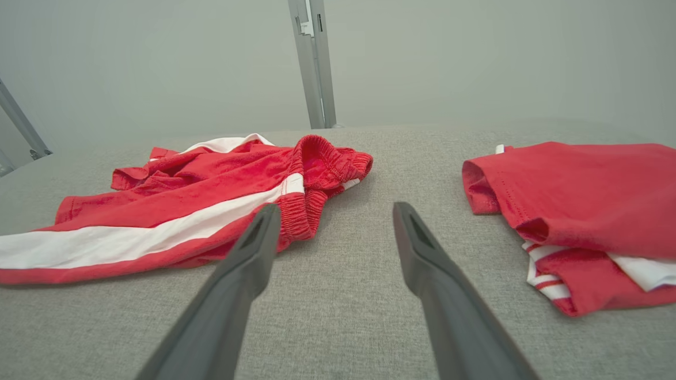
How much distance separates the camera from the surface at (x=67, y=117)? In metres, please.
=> 0.816 metres
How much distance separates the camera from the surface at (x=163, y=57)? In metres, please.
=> 0.672 metres
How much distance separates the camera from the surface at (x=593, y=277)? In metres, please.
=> 0.177 metres
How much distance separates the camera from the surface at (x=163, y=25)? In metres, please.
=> 0.627 metres
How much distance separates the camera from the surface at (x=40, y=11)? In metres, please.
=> 0.637 metres
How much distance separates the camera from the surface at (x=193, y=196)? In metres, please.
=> 0.269 metres
